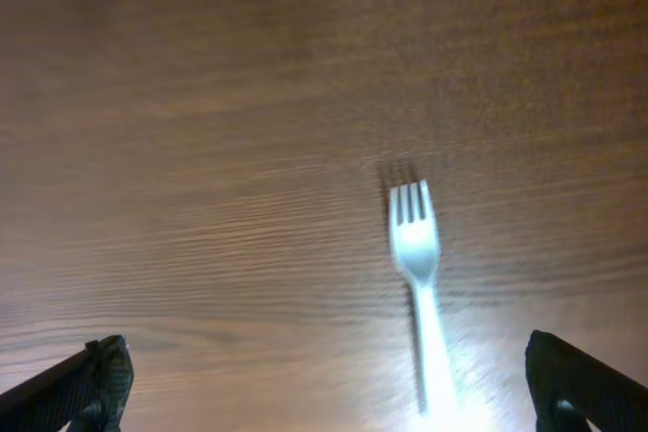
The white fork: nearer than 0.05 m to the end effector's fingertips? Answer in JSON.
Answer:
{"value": false}
